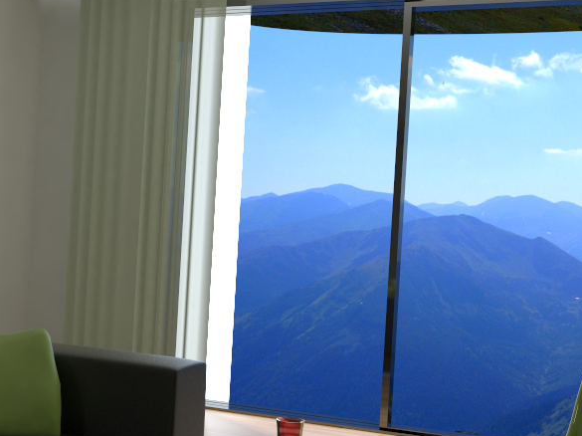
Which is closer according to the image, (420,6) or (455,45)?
(420,6)

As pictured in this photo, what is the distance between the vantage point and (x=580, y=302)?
1053 cm

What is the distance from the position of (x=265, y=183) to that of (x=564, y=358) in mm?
4149

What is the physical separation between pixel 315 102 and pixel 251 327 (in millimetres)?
2963

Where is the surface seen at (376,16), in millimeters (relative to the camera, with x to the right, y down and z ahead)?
(1064, -2521, 11250)

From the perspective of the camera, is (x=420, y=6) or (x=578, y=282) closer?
(x=420, y=6)

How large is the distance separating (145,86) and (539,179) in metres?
6.63

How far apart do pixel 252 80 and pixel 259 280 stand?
2.50 meters

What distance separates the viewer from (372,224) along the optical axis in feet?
36.7

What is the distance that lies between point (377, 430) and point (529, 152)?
661 cm

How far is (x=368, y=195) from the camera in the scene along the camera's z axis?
11.2m

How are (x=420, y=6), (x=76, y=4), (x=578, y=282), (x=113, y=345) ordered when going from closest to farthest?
(x=420, y=6)
(x=113, y=345)
(x=76, y=4)
(x=578, y=282)

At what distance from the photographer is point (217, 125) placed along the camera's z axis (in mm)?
5192

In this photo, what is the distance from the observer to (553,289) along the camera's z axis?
34.9 ft

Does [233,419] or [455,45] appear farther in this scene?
[455,45]

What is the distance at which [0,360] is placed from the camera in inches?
111

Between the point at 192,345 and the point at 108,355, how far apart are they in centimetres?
225

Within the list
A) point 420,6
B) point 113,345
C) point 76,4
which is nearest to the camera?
point 420,6

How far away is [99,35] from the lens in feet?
18.1

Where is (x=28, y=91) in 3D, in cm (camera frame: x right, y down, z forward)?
(-171, -83, 568)

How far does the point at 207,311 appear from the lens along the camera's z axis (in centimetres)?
516

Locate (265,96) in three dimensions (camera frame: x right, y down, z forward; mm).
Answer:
(-329, -1525, 11125)

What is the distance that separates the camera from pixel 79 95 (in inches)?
218
